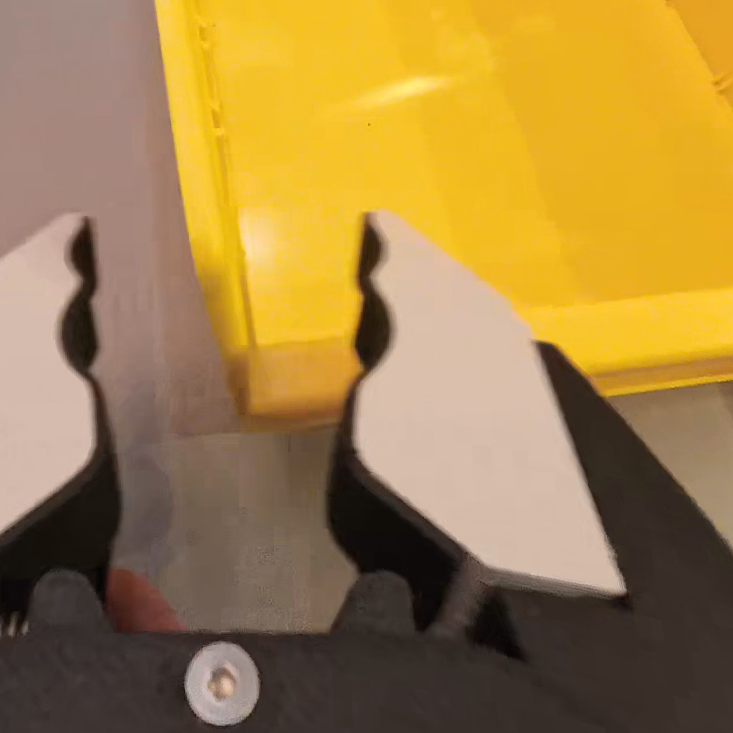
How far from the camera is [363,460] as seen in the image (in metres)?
0.076

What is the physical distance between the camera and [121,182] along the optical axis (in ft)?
0.612

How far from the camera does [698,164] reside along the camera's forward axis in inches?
9.15

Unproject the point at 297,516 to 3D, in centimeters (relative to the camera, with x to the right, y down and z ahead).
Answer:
(-2.2, 4.0, 17.6)

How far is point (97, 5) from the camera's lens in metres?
0.201

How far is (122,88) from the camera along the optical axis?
195mm

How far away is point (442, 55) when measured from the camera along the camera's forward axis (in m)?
0.224

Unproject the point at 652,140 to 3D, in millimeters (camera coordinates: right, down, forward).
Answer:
(97, -82, 231)

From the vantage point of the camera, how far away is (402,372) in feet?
0.291

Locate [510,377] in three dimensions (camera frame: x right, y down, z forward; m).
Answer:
(0.018, 0.000, 0.092)

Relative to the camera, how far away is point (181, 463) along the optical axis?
17.1 centimetres

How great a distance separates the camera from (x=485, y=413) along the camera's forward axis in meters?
0.086
